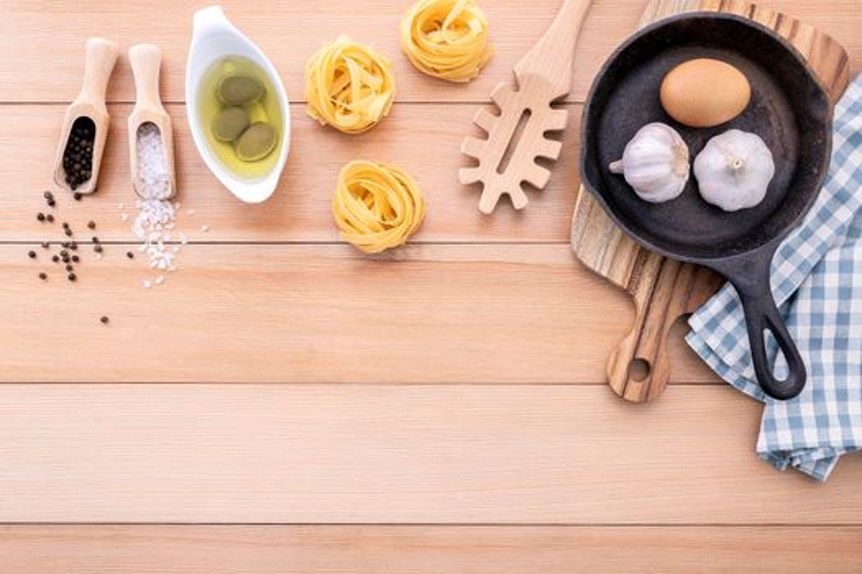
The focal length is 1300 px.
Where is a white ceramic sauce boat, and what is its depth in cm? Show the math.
Pixel: (196, 68)
Edges: (207, 9), (256, 202)
Span in the image = sqrt((256 - 207)^2 + (202 - 9)^2) = 199 px
Real span: about 12.6 cm
Distance = focal length * real span / span in the image = 1300 * 12.6 / 199 = 82.3 cm
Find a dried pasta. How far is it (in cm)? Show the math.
Pixel: (348, 86)
Edges: (322, 48), (375, 123)
Span in the image = sqrt((375 - 322)^2 + (123 - 48)^2) = 92 px
Real span: about 6.0 cm
Distance = focal length * real span / span in the image = 1300 * 6.0 / 92 = 84.8 cm
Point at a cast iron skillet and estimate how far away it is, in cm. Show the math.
Pixel: (688, 214)
Edges: (672, 17), (790, 397)
Span in the image = sqrt((790 - 672)^2 + (397 - 17)^2) = 398 px
Real span: about 25.8 cm
Distance = focal length * real span / span in the image = 1300 * 25.8 / 398 = 84.3 cm
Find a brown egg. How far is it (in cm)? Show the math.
Pixel: (705, 92)
Edges: (662, 95), (751, 91)
Span in the image = sqrt((751 - 662)^2 + (95 - 91)^2) = 89 px
Real span: about 5.5 cm
Distance = focal length * real span / span in the image = 1300 * 5.5 / 89 = 80.3 cm
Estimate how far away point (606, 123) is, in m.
0.849
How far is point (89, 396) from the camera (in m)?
0.878
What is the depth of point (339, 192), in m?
0.841
